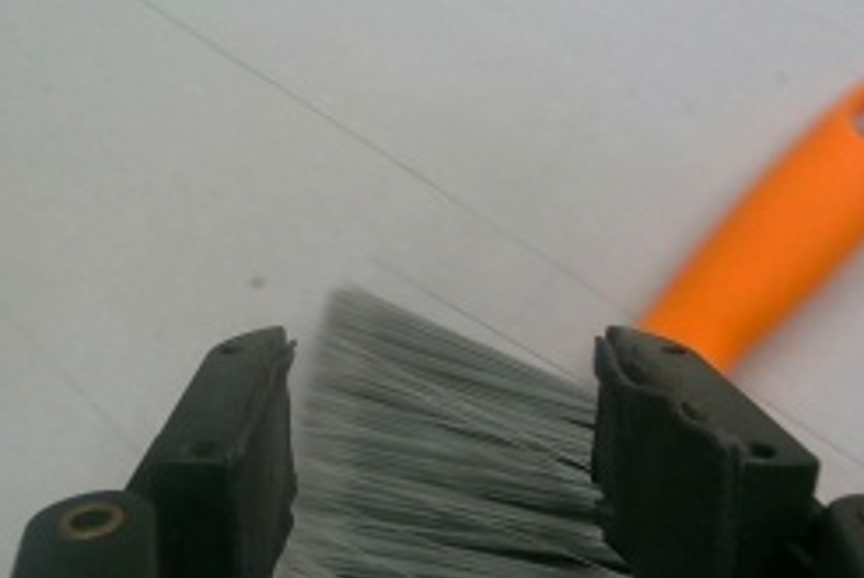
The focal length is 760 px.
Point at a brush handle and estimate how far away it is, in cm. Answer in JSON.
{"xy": [813, 208], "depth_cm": 15.8}
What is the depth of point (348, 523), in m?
0.14
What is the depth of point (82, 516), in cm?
6.9
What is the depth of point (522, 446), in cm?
15.1
